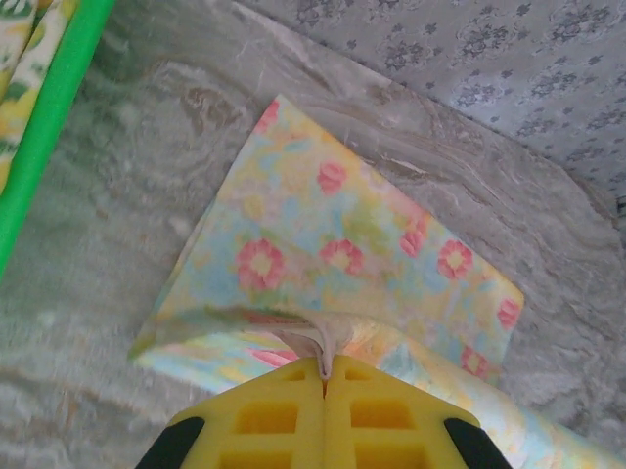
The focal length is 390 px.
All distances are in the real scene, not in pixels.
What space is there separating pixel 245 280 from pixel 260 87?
0.195m

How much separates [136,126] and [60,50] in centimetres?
9.9

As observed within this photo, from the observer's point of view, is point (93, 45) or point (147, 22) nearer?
point (93, 45)

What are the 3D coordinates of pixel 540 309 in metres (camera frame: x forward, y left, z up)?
(0.498, -0.291, -0.097)

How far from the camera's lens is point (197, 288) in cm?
31.2

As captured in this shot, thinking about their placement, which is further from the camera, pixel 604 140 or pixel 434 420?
pixel 604 140

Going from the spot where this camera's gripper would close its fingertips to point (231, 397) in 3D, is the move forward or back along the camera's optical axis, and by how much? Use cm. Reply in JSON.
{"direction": "back", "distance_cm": 2.3}

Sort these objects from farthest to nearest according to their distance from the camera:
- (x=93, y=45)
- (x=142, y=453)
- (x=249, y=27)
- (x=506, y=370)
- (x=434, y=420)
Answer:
(x=506, y=370), (x=249, y=27), (x=142, y=453), (x=93, y=45), (x=434, y=420)

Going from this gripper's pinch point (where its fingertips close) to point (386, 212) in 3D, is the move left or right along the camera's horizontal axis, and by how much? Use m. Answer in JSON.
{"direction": "right", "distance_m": 0.074}

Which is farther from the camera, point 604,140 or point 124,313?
point 604,140

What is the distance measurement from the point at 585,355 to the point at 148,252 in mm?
565

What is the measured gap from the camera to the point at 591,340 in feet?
1.745

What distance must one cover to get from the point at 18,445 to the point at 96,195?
0.566ft

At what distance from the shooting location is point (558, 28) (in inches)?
15.08

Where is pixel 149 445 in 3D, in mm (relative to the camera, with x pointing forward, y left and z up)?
(272, 121, -150)

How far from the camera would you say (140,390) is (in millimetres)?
277

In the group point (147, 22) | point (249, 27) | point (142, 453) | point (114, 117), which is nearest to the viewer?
point (142, 453)

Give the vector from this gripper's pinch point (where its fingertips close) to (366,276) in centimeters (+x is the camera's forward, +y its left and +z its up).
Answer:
(29.6, -4.8, -0.6)

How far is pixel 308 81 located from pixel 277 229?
172mm

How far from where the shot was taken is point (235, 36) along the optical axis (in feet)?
1.258

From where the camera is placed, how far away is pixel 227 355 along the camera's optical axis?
29.3 centimetres

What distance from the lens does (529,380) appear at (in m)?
0.459

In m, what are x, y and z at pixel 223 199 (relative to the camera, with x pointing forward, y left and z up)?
(0.339, 0.083, 0.031)

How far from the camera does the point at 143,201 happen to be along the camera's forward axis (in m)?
0.308

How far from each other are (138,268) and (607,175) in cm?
71.0

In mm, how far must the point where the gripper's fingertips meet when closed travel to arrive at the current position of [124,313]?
241

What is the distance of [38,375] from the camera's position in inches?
9.95
